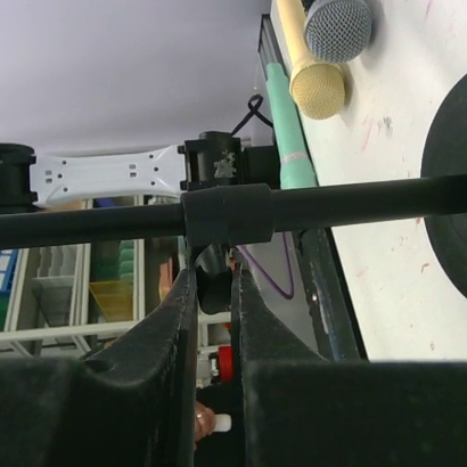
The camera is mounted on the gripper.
tool tip to the cream microphone at (317, 80), distance please
Options: 176.2 centimetres | 52.2 centimetres | 28.4 centimetres | 95.9 centimetres
28.4 centimetres
